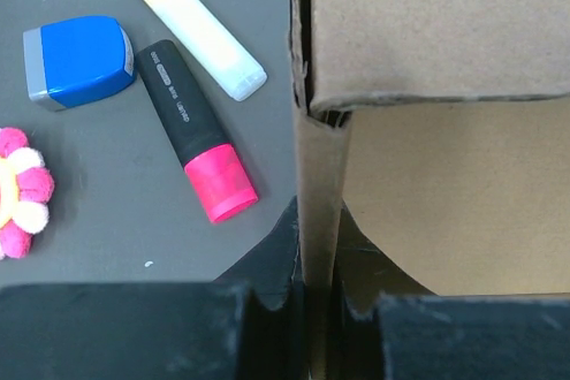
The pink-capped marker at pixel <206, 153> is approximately 1.0 in in width.
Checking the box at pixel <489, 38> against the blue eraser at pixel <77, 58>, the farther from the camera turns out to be the blue eraser.
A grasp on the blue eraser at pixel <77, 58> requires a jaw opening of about 2.2 in.
